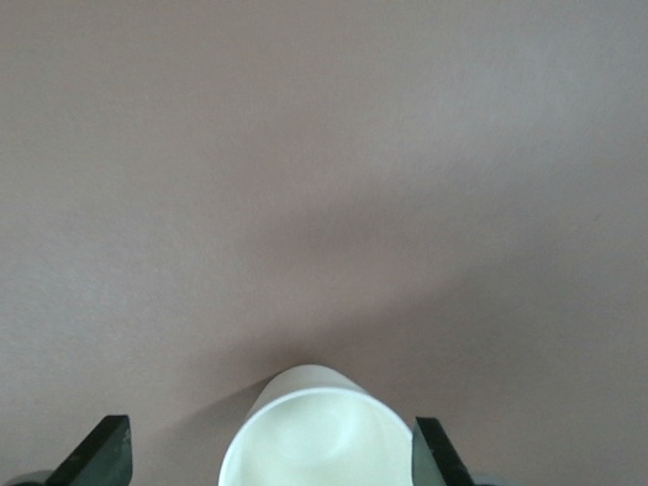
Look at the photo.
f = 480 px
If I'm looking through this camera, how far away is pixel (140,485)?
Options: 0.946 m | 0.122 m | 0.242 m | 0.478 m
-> 0.242 m
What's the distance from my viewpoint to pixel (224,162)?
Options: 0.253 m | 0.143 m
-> 0.253 m
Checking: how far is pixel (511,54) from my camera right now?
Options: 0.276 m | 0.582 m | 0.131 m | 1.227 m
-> 0.276 m
